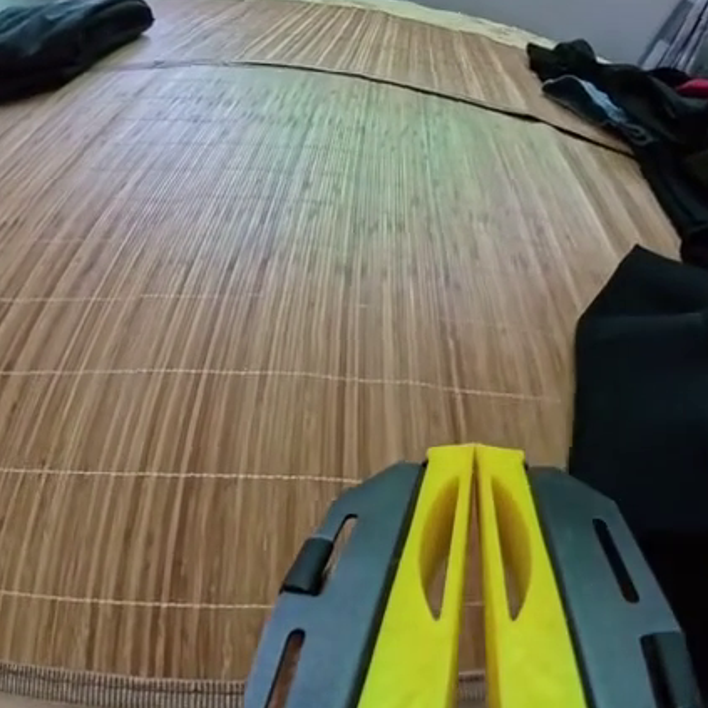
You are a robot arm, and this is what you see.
the point at [541, 161] distance from viewpoint - 25.9 inches.
the point at [288, 196] range from camera - 19.0 inches.
the bare mat located at [74, 312] depth - 14.1 inches.
